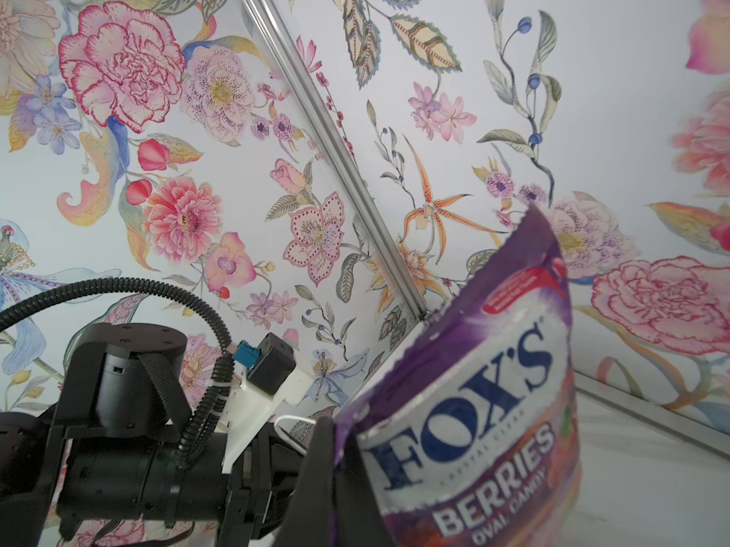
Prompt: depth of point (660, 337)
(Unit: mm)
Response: 411

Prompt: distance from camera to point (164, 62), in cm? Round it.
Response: 42

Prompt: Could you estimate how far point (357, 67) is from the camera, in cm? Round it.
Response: 44

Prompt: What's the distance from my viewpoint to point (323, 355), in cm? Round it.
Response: 69

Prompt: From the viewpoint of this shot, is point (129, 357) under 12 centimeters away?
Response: No.

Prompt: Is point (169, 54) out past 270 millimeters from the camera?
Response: Yes.

